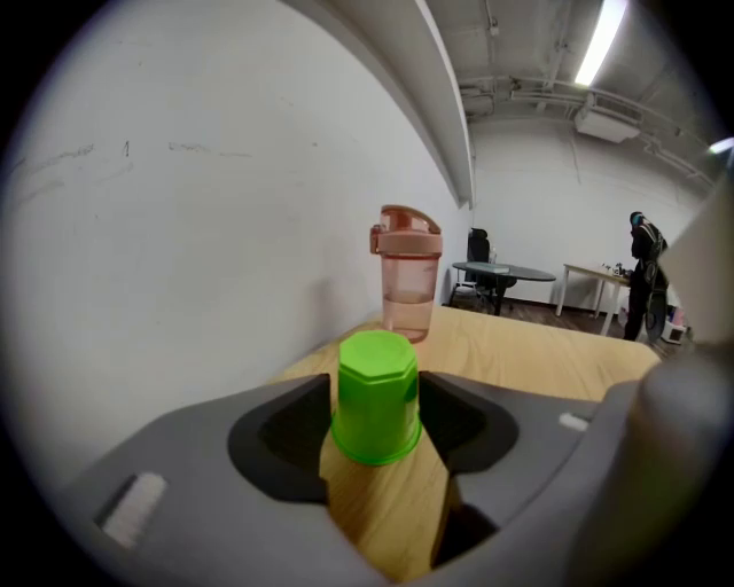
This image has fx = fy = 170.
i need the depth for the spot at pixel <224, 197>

Approx. 4.9 in.

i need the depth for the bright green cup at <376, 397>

Approx. 3.0 in.

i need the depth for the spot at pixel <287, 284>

Approx. 8.0 in.

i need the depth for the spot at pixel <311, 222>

Approx. 8.7 in.

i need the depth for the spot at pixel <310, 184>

Approx. 8.1 in.

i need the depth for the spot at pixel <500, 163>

Approx. 75.9 in.

